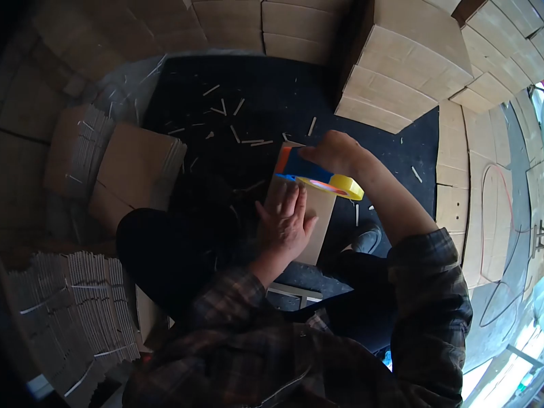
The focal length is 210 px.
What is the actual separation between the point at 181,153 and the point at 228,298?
20.93 inches

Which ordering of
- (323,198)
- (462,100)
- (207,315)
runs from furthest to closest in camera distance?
(462,100) → (323,198) → (207,315)

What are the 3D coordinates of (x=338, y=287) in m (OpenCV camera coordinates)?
(0.229, 0.298, 0.681)

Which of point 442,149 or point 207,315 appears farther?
point 442,149

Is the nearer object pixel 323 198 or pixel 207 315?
pixel 207 315

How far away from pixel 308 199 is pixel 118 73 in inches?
47.31

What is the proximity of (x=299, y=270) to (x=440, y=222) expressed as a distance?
60.2cm

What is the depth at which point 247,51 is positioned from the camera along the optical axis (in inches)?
26.77

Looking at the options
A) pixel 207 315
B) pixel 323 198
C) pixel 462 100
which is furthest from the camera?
pixel 462 100

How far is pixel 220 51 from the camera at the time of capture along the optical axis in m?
0.689

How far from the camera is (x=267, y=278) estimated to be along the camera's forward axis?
378 millimetres

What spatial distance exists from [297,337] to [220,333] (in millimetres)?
106

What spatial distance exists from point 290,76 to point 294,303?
83.3 cm

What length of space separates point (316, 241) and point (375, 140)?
458 millimetres

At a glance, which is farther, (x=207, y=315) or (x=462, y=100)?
(x=462, y=100)

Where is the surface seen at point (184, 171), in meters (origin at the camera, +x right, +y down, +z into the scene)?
(-0.318, -0.115, 0.713)

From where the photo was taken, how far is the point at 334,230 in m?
0.673

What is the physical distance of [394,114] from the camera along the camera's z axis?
52.3 centimetres

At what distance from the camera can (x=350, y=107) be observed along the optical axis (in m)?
0.576

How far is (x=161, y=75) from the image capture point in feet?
2.327

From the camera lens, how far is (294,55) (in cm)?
64.6

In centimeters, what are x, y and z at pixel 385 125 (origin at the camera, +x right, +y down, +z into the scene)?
(38.3, -26.8, 60.3)

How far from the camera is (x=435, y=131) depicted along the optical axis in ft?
2.052
